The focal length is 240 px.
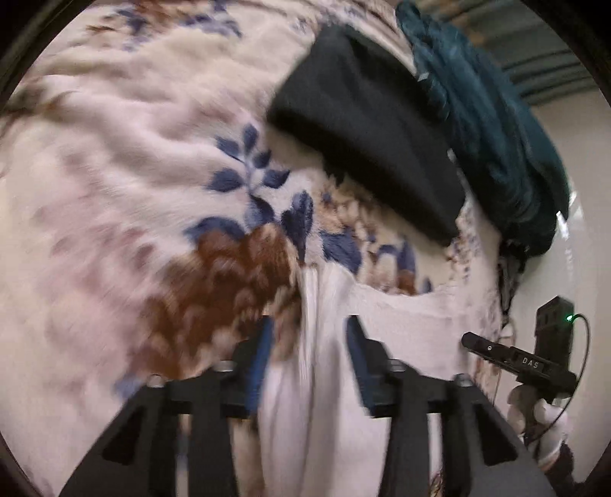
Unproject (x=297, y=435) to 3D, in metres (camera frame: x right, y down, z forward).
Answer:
(-0.007, 0.119, 0.124)

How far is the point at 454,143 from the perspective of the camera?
37.3cm

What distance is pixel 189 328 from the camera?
12.1 cm

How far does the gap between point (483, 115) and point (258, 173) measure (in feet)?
1.732

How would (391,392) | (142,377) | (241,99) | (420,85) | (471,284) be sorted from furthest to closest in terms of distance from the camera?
(471,284), (420,85), (241,99), (142,377), (391,392)

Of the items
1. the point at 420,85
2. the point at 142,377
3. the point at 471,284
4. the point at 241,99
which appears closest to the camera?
the point at 142,377

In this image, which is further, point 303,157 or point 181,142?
point 303,157

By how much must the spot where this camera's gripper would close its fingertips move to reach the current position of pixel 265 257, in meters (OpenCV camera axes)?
(-0.028, -0.036, 0.023)

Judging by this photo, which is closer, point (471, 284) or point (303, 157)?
point (303, 157)

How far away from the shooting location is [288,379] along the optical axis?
14.4 cm

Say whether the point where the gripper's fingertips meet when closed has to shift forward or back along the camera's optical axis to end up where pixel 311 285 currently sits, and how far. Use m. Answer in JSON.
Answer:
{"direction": "forward", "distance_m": 0.029}

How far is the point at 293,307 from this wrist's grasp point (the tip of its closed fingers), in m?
0.031

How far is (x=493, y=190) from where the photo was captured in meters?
0.369

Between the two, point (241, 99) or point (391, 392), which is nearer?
point (391, 392)

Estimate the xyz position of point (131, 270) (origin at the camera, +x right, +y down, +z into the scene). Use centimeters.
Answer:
(-10.0, 0.7, 10.4)

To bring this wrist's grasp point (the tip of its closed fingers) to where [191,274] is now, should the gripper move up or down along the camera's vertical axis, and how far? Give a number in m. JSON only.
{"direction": "up", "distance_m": 0.026}

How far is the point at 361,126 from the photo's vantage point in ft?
0.612

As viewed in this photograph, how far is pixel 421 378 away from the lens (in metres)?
0.071

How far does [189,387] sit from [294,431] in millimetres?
98

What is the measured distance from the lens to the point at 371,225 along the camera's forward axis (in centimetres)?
21.7

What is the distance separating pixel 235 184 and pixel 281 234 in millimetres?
48

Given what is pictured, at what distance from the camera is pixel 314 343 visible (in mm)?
151

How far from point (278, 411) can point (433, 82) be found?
0.596 metres

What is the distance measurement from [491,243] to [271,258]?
644 mm

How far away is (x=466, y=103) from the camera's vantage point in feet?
1.118

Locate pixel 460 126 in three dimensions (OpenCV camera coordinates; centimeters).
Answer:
(32.1, -27.7, 35.0)

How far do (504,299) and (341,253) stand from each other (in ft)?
2.295
